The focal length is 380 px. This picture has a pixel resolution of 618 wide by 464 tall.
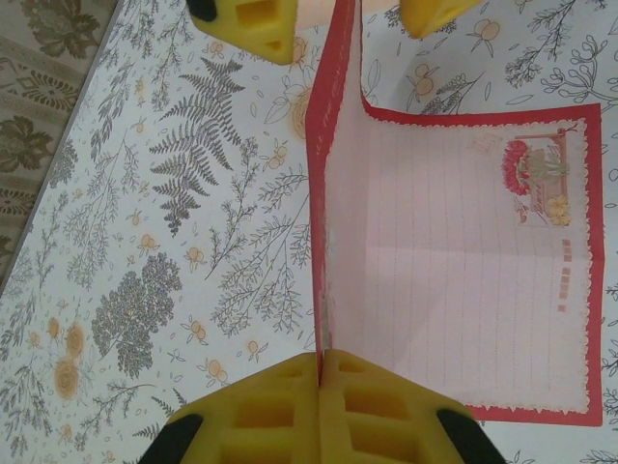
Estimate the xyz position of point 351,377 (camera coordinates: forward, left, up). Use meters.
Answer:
(0.077, -0.008, -0.030)

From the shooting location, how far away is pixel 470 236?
0.22m

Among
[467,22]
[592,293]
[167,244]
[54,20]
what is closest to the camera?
[592,293]

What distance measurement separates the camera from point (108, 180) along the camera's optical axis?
376 mm

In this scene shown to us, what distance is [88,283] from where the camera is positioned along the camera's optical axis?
14.94 inches

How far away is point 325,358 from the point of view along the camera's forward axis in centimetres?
8.6

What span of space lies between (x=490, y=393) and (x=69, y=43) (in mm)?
509

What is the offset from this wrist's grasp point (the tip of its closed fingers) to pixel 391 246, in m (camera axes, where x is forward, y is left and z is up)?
(0.151, -0.050, 0.025)

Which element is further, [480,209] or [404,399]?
[480,209]

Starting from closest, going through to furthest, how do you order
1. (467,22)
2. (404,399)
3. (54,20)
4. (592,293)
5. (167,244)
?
(404,399) → (592,293) → (467,22) → (167,244) → (54,20)

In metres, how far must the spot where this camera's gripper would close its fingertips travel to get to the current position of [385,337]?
0.16

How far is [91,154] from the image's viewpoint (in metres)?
0.39

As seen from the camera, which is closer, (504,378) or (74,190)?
(504,378)

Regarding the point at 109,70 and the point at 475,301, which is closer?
the point at 475,301

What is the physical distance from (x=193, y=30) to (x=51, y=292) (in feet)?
1.02

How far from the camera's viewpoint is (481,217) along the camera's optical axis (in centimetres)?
22.2

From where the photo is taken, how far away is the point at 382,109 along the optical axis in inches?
9.78

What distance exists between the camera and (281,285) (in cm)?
28.0

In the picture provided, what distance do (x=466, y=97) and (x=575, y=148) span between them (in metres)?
0.07

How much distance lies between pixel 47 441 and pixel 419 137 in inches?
18.56

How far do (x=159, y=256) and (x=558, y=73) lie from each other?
32.3 cm

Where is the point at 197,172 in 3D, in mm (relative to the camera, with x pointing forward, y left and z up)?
(324, 99, 52)

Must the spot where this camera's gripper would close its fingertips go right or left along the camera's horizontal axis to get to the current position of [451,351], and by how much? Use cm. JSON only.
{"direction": "right", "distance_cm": 8.2}

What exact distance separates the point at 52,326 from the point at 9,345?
0.09m

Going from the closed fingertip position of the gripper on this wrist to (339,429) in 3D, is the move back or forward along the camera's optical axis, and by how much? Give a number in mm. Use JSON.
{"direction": "back", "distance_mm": 33}

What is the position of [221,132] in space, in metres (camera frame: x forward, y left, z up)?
(0.315, 0.076, 0.083)

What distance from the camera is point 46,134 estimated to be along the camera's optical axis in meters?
0.43
